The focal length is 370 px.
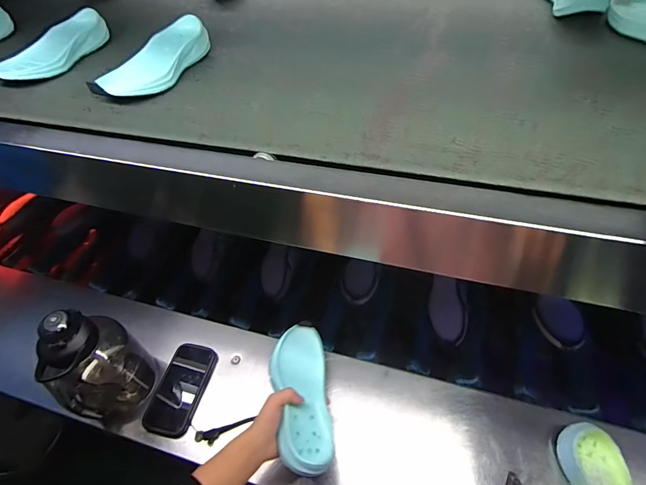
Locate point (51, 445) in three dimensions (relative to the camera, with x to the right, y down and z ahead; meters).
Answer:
(-0.888, 0.667, 1.220)

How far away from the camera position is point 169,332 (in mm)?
770

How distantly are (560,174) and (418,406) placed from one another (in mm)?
438

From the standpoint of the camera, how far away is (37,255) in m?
1.033

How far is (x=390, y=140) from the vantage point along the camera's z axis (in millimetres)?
435

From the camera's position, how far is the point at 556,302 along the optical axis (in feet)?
2.212

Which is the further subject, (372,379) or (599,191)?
(372,379)

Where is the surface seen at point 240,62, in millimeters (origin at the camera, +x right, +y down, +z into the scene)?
(-133, -289, 599)

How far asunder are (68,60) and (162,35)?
17.5 cm

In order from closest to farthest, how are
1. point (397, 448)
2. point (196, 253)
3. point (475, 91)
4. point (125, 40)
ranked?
1. point (475, 91)
2. point (397, 448)
3. point (125, 40)
4. point (196, 253)

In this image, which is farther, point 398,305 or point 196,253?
point 196,253

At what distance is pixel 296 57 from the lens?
0.597 metres

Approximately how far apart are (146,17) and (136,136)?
408mm

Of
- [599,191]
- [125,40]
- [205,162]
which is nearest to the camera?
[599,191]

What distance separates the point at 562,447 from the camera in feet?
1.866

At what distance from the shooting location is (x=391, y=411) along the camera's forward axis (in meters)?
0.639

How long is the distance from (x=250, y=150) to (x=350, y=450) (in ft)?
1.690

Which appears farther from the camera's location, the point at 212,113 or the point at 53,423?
the point at 53,423

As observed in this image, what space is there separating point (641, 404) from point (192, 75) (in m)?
0.940

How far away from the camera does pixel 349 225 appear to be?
785 millimetres

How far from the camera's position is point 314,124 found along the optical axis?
466 millimetres

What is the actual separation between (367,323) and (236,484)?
1.448 ft

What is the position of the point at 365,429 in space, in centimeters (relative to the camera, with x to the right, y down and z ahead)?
(7.3, 32.0, 63.7)
